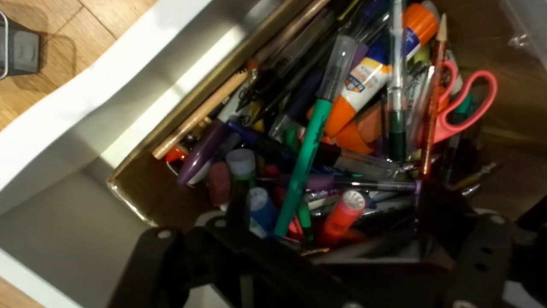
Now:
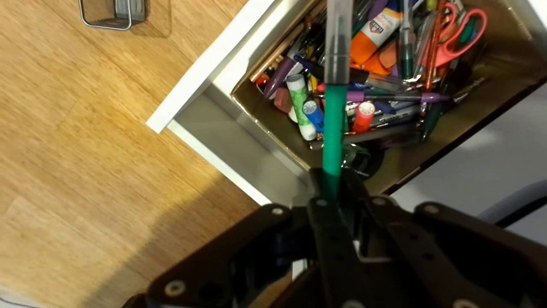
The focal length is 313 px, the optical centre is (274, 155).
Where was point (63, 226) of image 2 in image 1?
out of view
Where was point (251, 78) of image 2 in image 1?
[155, 153]
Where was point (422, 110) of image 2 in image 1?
[416, 204]
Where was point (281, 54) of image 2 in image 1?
[208, 115]
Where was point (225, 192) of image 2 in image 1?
hidden
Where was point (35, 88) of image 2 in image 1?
out of view
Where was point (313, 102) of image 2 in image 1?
[263, 192]
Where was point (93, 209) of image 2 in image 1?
out of view
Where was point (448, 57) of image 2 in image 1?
[449, 132]
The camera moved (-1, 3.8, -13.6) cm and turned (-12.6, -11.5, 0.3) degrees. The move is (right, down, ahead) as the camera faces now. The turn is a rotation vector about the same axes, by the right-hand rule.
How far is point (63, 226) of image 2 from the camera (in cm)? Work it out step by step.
Same point in image 1: out of view, so can't triangulate
Depth ≈ 100.8 cm
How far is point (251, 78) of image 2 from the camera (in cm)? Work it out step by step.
Same point in image 1: (155, 153)
Lens distortion: small
With the camera's turn undone = (155, 153) rotated by (12.6, 11.5, -0.3) degrees = (221, 85)
Parallax in x = 221 − 251 = -30 px
Pixels from centre = 221 − 274 = -53 px
Depth = (focal length × move right − pixels from centre × move ahead) / parallax = (313 × (-1) − (-53) × (-13.6)) / (-30) = (-313 − 720.8) / (-30) = -1033.8 / (-30) = 34.5 cm
